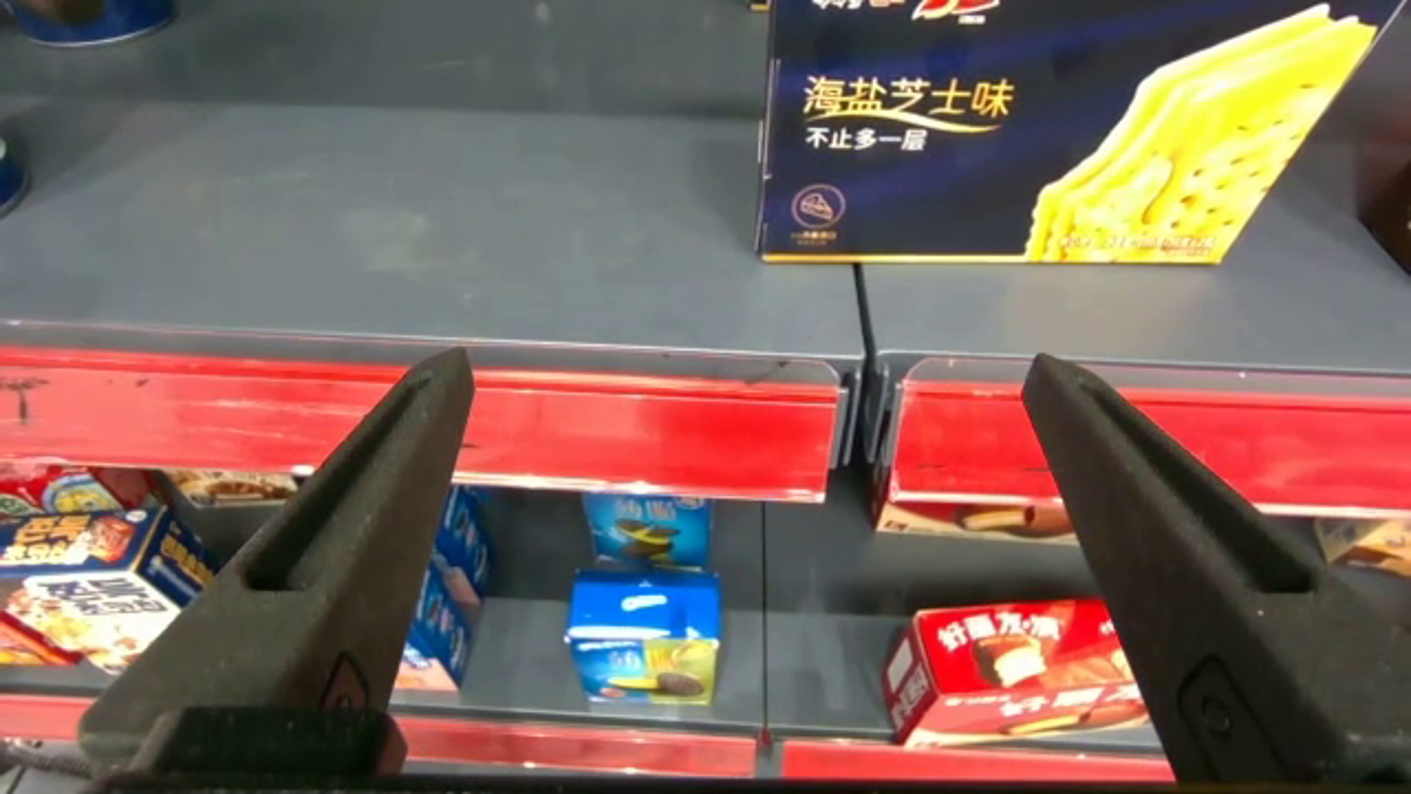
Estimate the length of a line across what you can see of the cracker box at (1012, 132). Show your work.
Actual span ≈ 15.7 cm
Endpoints: (766, 132), (1308, 132)
Span in pixels = 1308 - 766 = 542 px
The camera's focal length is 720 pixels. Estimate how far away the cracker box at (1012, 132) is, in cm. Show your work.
Depth = focal length · actual span / span in pixels = 720 · 15.7 / 542 = 20.9 cm
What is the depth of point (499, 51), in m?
0.341
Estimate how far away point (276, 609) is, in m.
0.072
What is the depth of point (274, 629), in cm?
7.0
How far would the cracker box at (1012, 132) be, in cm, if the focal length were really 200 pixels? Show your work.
Depth = focal length · actual span / span in pixels = 200 · 15.7 / 542 = 5.8 cm
